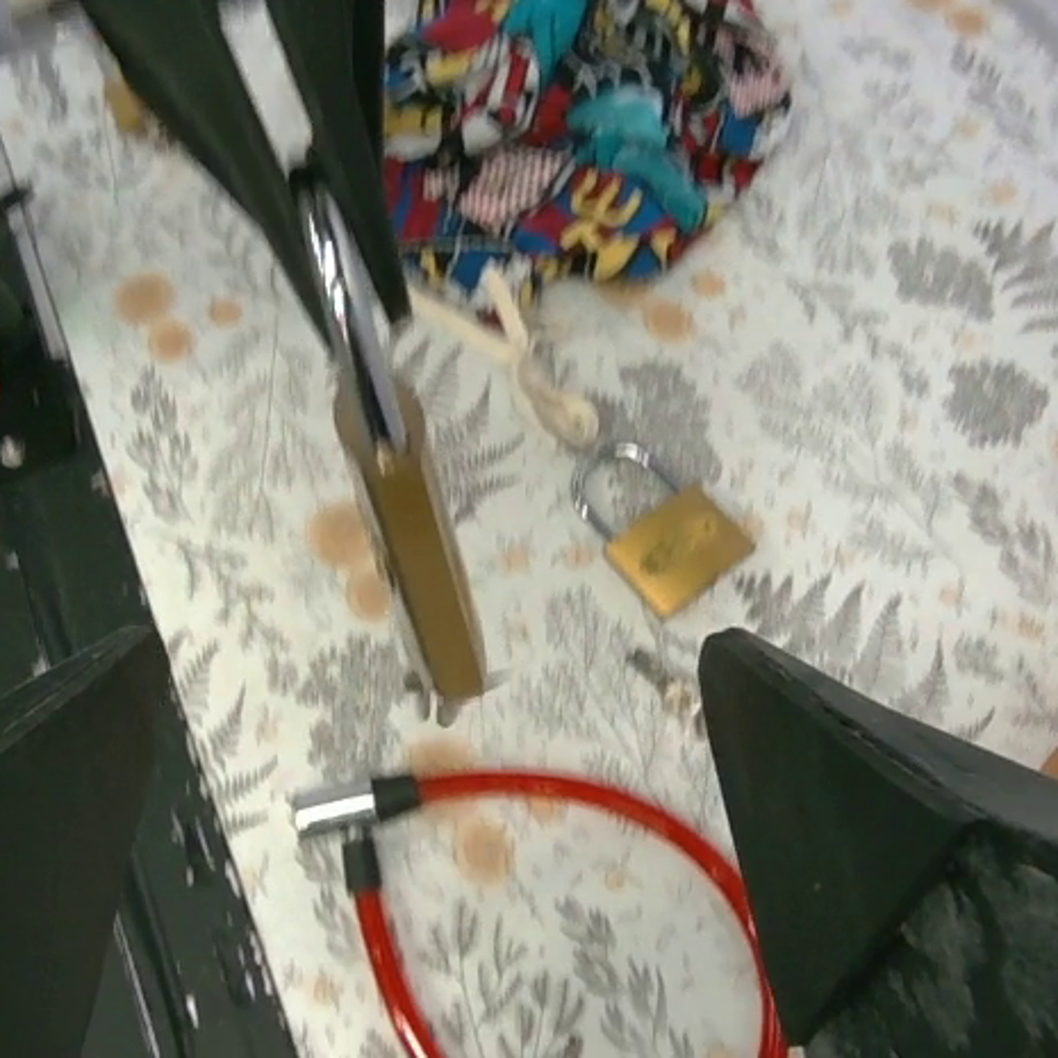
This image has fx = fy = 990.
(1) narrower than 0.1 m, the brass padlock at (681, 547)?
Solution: yes
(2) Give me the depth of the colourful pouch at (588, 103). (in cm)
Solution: 59.5
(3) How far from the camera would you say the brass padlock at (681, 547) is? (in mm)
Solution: 524
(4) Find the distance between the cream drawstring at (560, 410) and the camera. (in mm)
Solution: 572
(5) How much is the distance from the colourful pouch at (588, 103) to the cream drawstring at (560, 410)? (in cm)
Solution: 19.2
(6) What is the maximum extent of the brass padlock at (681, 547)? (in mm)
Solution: 102
